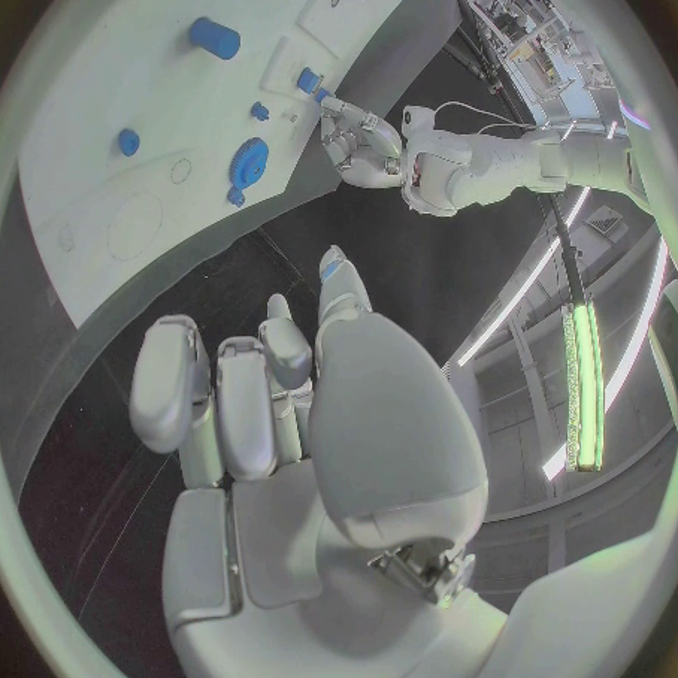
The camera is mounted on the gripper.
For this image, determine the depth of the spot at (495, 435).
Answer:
It's roughly 225.0 centimetres from the lens.
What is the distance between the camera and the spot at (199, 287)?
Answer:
Approximately 74.8 centimetres.
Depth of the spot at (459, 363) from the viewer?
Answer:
The spot at (459, 363) sits about 221.2 centimetres away.
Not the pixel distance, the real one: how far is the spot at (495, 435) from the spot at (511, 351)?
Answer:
About 98.7 centimetres, straight-line.
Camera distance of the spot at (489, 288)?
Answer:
It's about 103.2 centimetres away.
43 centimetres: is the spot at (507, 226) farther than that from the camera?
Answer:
Yes.
